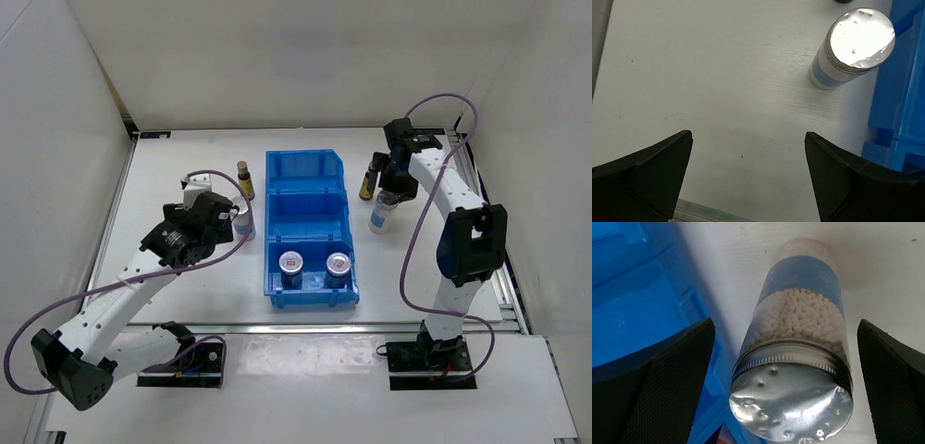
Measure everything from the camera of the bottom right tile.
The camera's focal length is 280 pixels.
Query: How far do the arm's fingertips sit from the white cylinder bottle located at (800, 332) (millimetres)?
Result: 26 millimetres.
